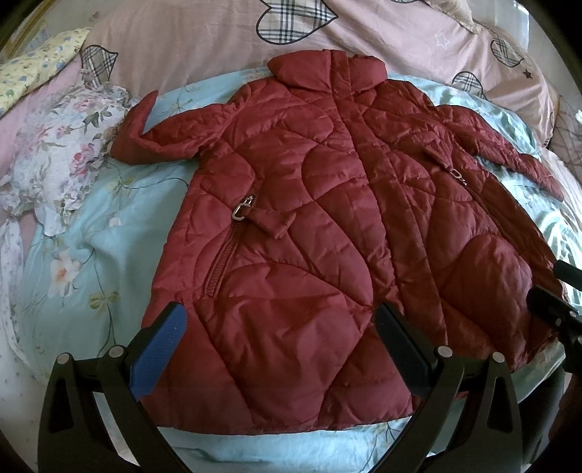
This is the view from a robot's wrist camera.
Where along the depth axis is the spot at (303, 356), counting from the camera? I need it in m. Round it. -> Estimated at 0.15 m.
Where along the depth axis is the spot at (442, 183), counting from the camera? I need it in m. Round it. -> Estimated at 0.25 m.
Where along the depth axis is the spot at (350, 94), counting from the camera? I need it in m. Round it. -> Estimated at 0.38 m.
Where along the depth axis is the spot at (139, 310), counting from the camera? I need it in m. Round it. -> Estimated at 0.22 m.
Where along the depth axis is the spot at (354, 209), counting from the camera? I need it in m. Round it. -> Estimated at 0.24 m.
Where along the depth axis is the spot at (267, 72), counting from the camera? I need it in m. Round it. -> Estimated at 0.43 m.
